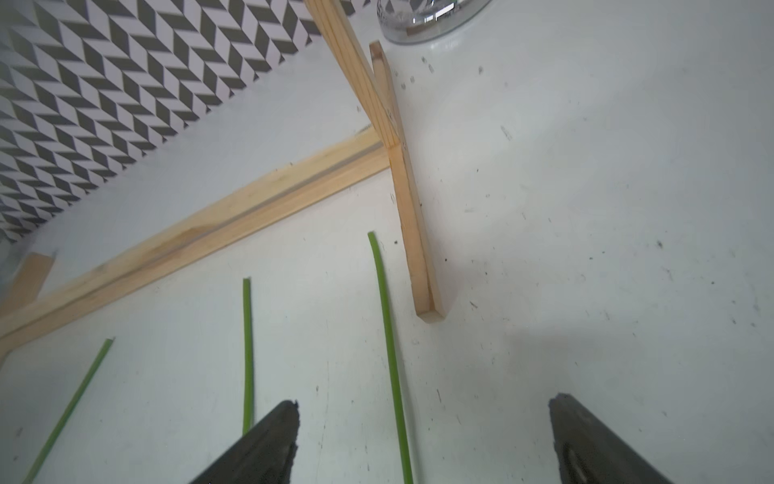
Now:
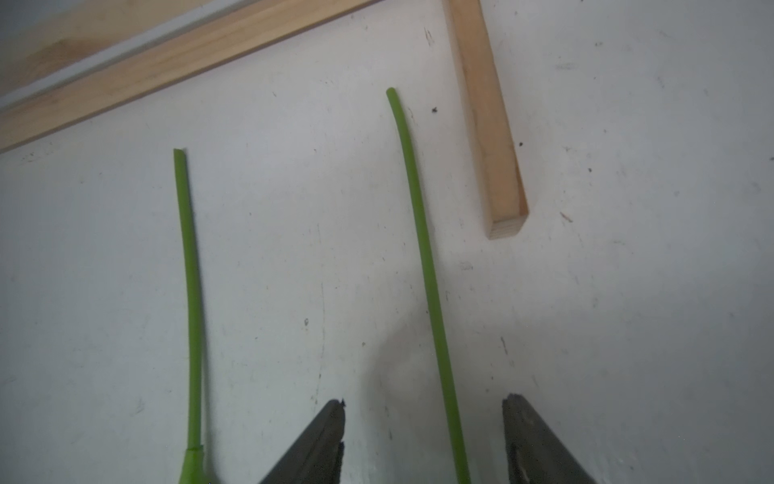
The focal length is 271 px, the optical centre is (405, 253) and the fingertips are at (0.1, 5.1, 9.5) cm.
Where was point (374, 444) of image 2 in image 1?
[357, 475]
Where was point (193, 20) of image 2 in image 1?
[260, 205]
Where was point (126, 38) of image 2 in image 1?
[223, 220]
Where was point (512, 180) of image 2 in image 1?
[425, 289]
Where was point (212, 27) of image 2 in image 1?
[270, 206]
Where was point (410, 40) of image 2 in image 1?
[381, 201]
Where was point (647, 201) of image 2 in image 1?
[520, 290]
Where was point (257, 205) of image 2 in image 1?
[290, 310]
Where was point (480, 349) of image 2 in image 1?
[424, 399]
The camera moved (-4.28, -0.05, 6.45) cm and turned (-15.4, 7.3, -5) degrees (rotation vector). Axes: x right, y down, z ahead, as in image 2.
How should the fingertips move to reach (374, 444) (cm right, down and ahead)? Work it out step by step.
In image 1: (357, 475)
Lens distortion: small
With the camera's turn undone = (357, 475) rotated by (15.4, -7.3, 5) degrees = (317, 373)
Shift in y = 373 - 444 = -71 px
Pixels from centre = 373 - 253 = 120 px
Depth = (focal length * move down - pixels from centre * move ahead) / shift = (271 * (-0.05) - 120 * 6.45) / (-71) = (-13.55 - 774) / (-71) = -787.55 / (-71) = 11.1 cm
Right of the camera ≈ -1.3 cm
Down from the camera ≈ 7.3 cm
Offset = (right, down, depth) - fingertips = (-1.3, 7.3, 11.1) - (0.1, 5.1, 9.5) = (-1.4, 2.2, 1.6) cm
Between the fingers? no
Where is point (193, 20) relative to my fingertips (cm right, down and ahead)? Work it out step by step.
In image 1: (260, 205)
Lens distortion: small, but non-square pixels can throw off triangulation
Depth by eye ≈ 14.3 cm
Right of the camera ≈ -11.3 cm
Down from the camera ≈ -11.5 cm
Offset = (right, down, depth) - fingertips = (-11.3, -11.5, 14.3) - (0.1, 5.1, 9.5) = (-11.4, -16.6, 4.8) cm
Between the fingers? no
